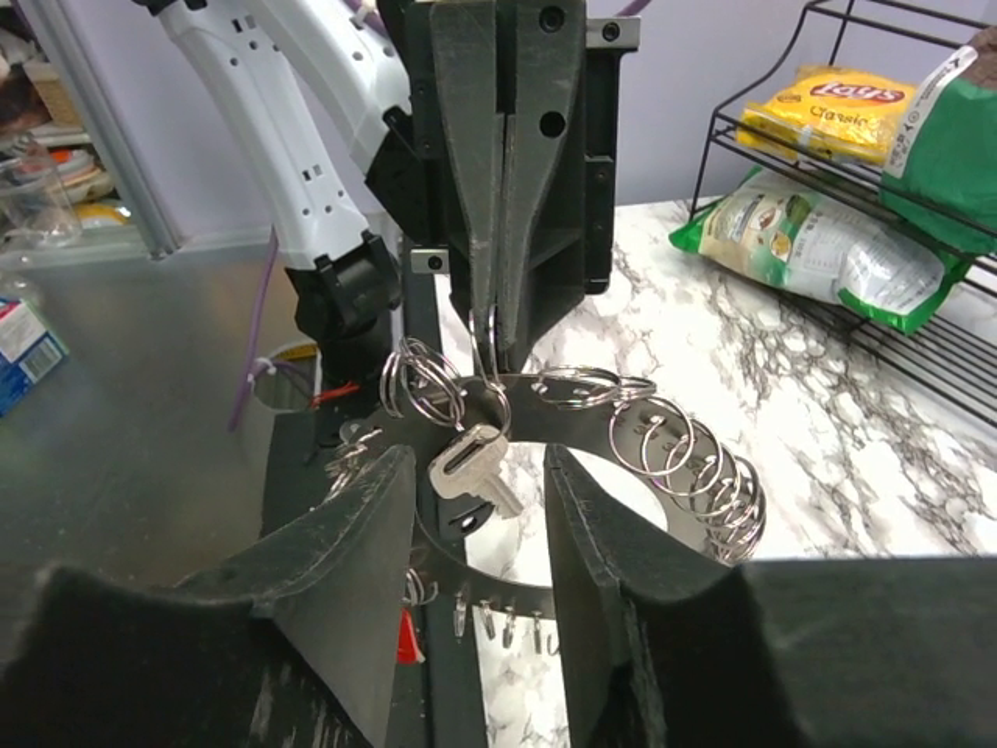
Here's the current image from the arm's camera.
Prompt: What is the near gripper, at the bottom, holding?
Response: Nothing clearly; its jaws are open

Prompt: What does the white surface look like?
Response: White marble with dark veins

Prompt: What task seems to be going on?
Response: Handling a key on a ring

Prompt: Let me know the depth of the silver key at pixel (474, 465). (Unit: m) A rough figure will do.
Response: 0.17 meters

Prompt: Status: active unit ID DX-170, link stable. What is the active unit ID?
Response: The active unit ID is DX-170.

